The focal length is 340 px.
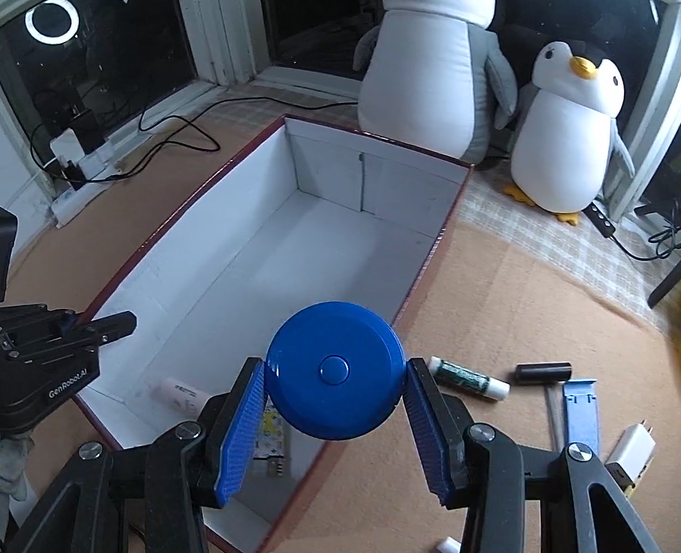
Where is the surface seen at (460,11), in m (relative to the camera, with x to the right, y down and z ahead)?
(0.125, -0.271, 0.257)

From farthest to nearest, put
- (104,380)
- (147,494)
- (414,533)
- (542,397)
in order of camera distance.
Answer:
(542,397) > (104,380) > (414,533) > (147,494)

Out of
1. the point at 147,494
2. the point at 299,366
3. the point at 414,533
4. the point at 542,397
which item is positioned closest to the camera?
the point at 147,494

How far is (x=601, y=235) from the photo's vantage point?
0.346 meters

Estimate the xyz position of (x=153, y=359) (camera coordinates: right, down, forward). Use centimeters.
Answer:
(-17.1, 7.6, 27.3)

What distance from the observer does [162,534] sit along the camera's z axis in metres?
0.042

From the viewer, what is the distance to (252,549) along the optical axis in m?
0.125

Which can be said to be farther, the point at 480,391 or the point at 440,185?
the point at 440,185

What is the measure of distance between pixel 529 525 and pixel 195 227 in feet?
1.201

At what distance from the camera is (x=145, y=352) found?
0.859 ft

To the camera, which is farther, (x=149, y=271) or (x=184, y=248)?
(x=184, y=248)

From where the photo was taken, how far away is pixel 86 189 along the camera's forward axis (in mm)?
402

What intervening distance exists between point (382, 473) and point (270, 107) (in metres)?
0.550

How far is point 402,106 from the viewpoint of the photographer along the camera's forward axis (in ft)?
1.154

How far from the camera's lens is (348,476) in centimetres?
22.2

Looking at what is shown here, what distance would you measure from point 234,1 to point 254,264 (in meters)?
0.521

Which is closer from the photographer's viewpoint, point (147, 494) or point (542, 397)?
point (147, 494)

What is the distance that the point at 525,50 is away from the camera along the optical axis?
1.035 ft

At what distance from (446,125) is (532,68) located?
0.144 meters

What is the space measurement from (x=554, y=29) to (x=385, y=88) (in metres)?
0.245

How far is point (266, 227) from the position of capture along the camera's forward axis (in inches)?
14.05

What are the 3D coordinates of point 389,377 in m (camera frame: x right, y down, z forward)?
(0.016, 0.034, 0.110)
